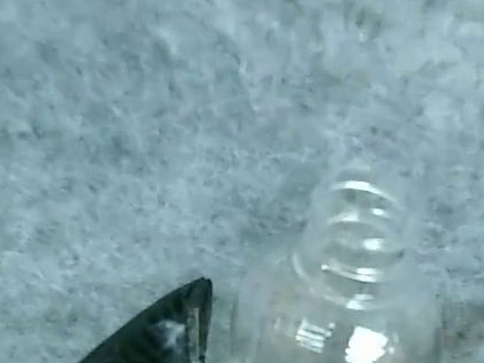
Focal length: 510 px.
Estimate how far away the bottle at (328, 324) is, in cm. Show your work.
Physical size ≈ 4.9 cm
Edge pixels: (233, 312), (440, 339)
Apparent size = √((440 - 233)² + (339 - 312)²) = 209 px
Depth = focal length · physical size / apparent size = 510 · 4.9 / 209 = 12.0 cm
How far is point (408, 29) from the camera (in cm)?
9.2
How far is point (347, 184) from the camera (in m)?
0.108
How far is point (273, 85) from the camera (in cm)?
10.0
